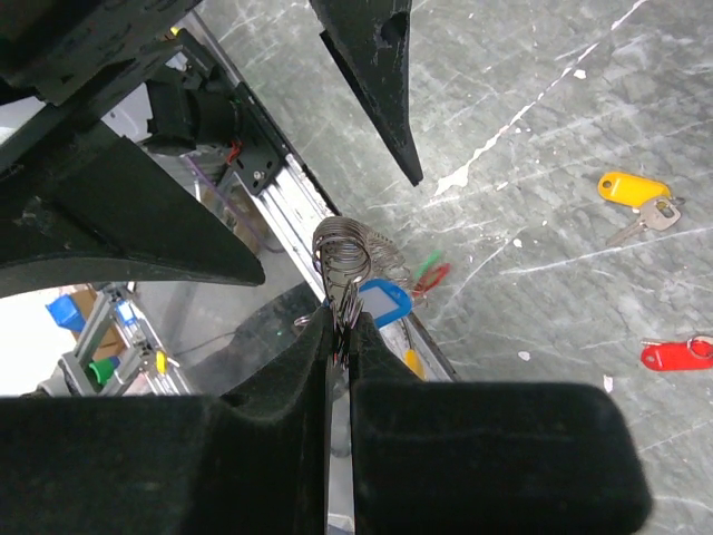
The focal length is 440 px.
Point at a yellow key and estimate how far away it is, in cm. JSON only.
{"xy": [622, 188], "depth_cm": 33.4}
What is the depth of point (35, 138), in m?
0.104
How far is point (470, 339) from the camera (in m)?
0.438
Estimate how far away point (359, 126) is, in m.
0.456
